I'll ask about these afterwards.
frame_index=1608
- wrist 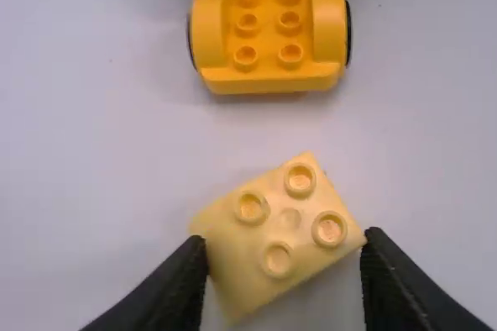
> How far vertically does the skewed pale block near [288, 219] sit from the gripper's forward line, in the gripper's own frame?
0.8 centimeters up
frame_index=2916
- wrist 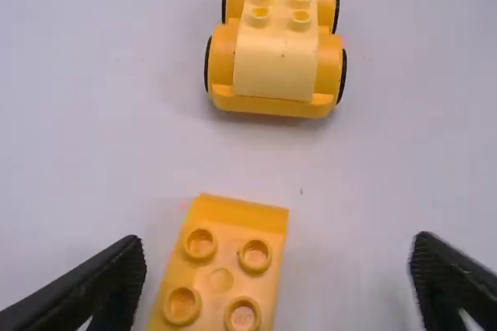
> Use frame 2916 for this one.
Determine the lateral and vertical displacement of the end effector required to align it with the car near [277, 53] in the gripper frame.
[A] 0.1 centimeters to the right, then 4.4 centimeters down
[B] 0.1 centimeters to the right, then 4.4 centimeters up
[B]
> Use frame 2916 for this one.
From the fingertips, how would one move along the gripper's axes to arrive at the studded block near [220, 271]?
1.6 centimeters to the left, then 0.3 centimeters down, then 0.5 centimeters back
